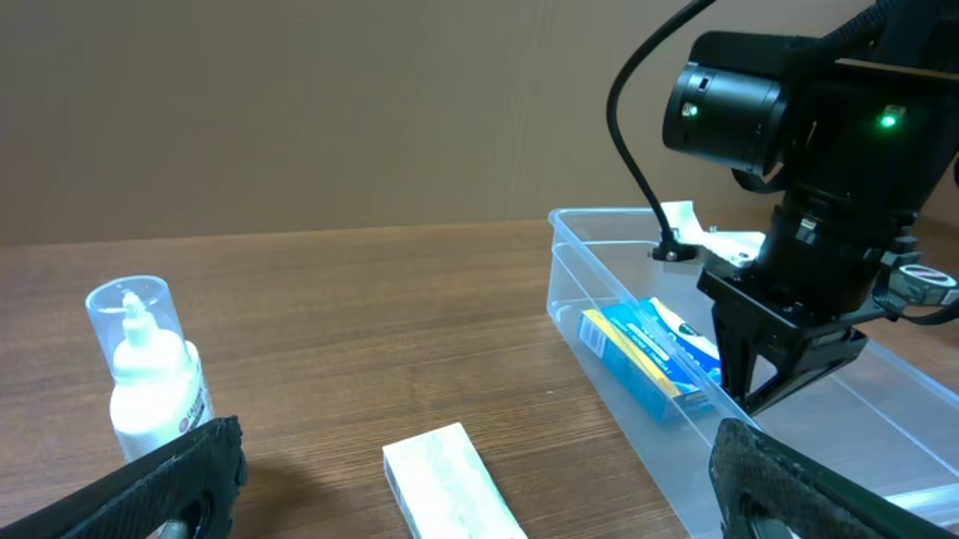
Looking down the gripper's axis, how far ahead of the tips is the white bottle? Measure in metres. Return JSON.
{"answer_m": 0.091}

Looking down the gripper's axis, how far ahead of the tips is the container at (871,421)? Measure in metres. Return JSON.
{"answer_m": 0.151}

The container at (871,421) is on the left or the right of the end effector? Return JSON.
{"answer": "right"}

How far do I shift left or right to line up with the white bottle? Measure in metres. Return JSON. Positive means left.
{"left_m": 0.138}

